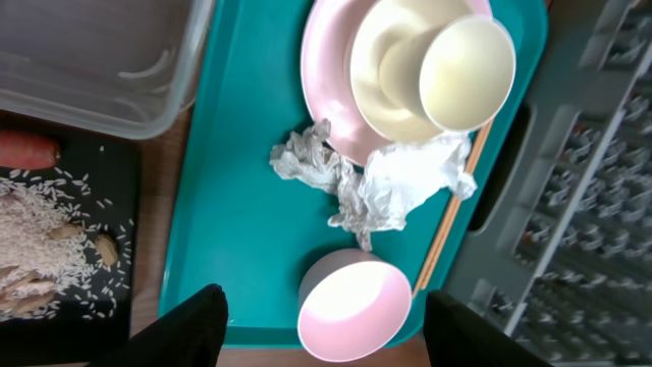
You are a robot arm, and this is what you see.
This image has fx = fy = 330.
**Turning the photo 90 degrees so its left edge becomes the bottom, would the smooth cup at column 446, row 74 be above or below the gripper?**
above

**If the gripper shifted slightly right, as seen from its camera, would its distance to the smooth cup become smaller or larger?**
smaller

